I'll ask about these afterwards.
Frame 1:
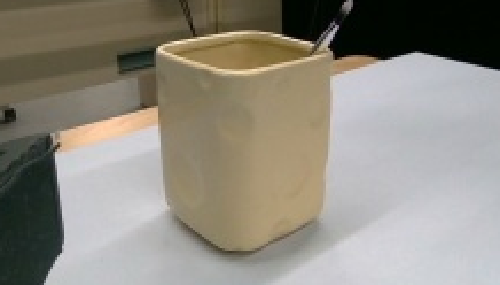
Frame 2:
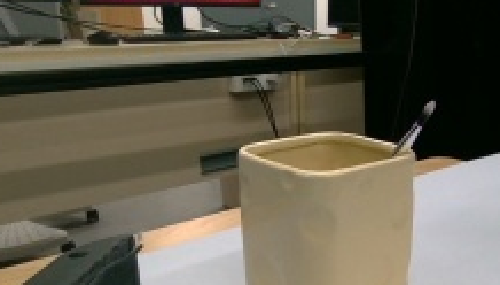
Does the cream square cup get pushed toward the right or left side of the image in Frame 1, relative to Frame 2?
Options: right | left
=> left
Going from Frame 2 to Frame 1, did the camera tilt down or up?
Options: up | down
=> down
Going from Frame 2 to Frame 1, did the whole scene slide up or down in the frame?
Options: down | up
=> up
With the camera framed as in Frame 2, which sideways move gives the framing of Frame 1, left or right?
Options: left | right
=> right
